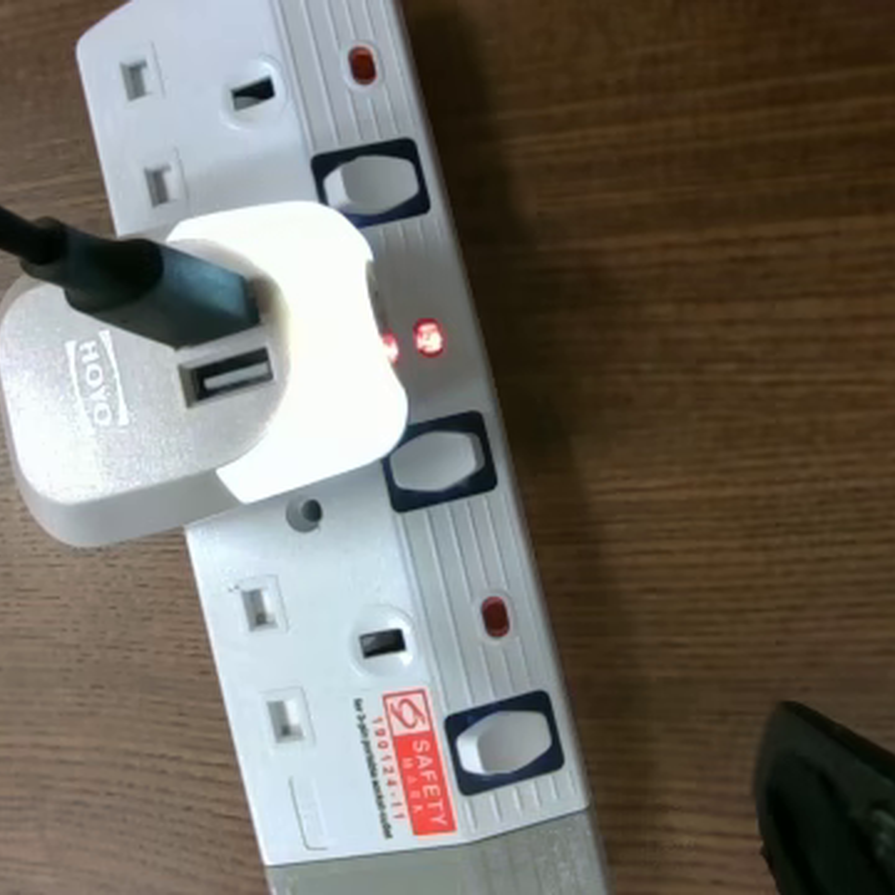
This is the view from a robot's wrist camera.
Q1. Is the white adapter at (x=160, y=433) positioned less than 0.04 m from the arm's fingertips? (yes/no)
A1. No.

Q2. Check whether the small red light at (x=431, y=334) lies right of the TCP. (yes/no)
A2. Yes.

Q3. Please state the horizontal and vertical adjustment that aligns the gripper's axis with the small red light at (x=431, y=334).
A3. Right by 0.011 m, up by 0.027 m.

